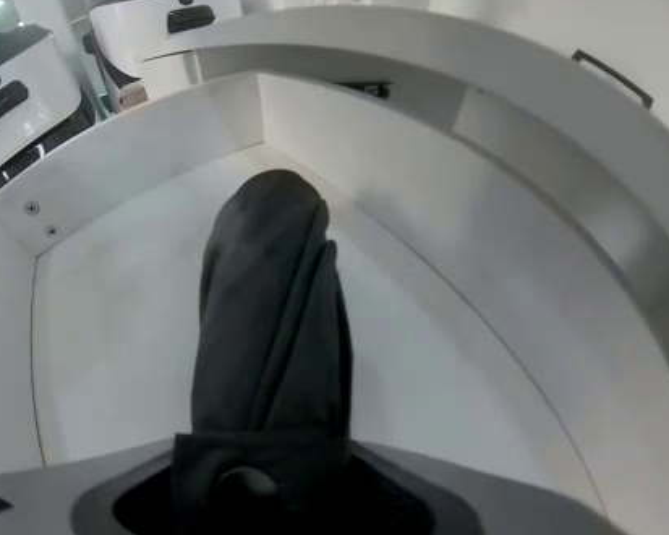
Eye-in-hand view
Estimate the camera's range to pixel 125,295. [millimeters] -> 129
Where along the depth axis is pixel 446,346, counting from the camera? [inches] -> 5.1
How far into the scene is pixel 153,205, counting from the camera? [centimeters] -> 19.3
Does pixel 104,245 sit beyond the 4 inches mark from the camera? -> yes
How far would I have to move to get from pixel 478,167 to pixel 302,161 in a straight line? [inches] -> 6.4
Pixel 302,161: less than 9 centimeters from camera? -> no
